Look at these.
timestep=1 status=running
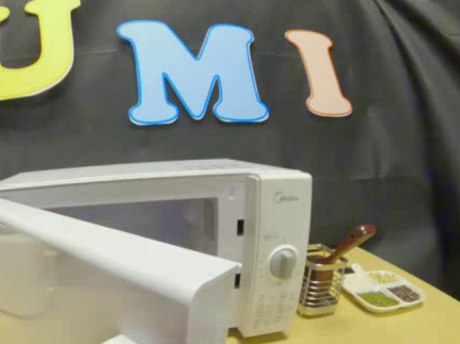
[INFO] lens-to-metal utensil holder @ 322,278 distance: 57 cm
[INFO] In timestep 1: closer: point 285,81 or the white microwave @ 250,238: the white microwave @ 250,238
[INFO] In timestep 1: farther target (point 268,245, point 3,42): point 3,42
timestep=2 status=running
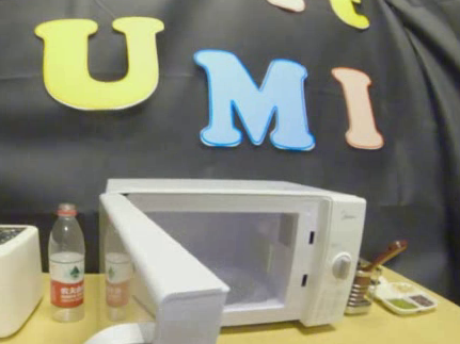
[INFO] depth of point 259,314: 59 cm
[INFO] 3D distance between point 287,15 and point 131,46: 62 cm
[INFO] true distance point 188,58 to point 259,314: 79 cm
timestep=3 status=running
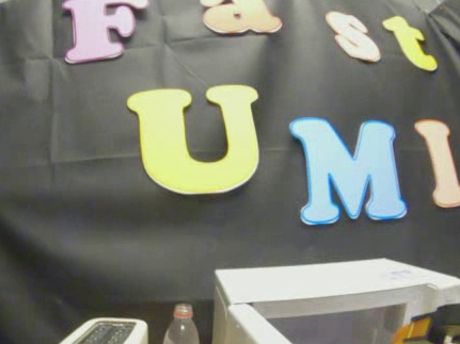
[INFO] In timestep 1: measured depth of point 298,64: 101 cm
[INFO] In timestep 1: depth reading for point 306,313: 58 cm
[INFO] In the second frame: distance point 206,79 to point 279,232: 56 cm
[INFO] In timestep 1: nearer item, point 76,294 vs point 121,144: point 76,294
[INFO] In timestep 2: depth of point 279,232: 66 cm
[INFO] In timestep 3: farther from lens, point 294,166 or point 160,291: point 294,166
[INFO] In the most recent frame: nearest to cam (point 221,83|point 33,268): point 33,268
